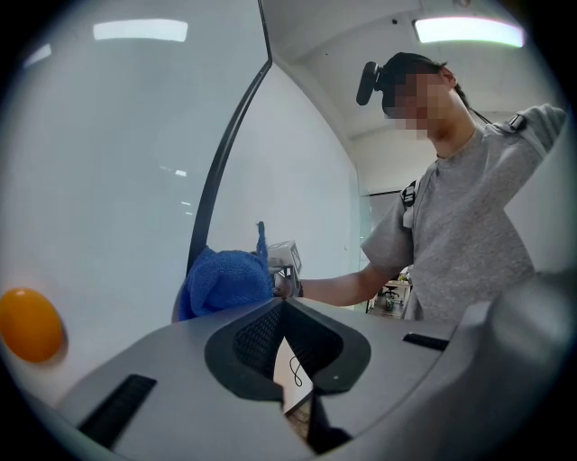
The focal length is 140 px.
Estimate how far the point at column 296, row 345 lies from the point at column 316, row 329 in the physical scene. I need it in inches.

1.4

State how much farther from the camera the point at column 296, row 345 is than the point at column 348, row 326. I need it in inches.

0.9

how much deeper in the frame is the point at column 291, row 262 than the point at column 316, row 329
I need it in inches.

6.5

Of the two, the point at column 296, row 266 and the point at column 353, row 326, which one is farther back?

point at column 296, row 266

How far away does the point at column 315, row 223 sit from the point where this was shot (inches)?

32.4

